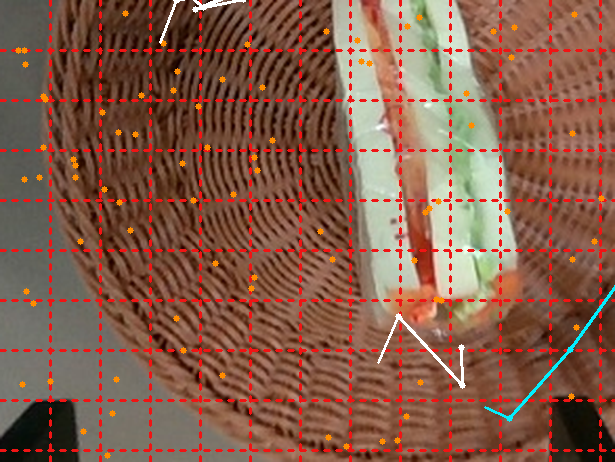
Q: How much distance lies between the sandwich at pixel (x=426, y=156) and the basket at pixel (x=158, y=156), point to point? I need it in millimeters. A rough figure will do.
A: 162 millimetres
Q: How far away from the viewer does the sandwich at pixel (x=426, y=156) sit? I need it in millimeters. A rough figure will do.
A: 262 millimetres
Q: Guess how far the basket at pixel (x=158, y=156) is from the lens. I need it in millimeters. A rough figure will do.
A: 383 millimetres
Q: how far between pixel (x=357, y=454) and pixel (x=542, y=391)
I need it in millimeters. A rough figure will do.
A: 84 millimetres
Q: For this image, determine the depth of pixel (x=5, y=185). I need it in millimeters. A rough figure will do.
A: 434 millimetres
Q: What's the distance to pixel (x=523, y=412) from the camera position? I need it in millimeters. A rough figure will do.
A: 347 millimetres
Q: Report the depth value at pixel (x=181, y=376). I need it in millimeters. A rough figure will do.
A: 367 millimetres
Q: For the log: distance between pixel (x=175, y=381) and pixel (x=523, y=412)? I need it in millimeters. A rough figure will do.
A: 151 millimetres
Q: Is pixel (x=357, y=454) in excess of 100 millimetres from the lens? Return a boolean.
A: true
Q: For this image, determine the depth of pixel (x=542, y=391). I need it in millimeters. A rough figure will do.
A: 349 millimetres
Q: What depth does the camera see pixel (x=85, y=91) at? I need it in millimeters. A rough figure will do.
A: 348 millimetres
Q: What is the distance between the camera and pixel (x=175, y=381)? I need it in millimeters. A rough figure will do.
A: 372 millimetres
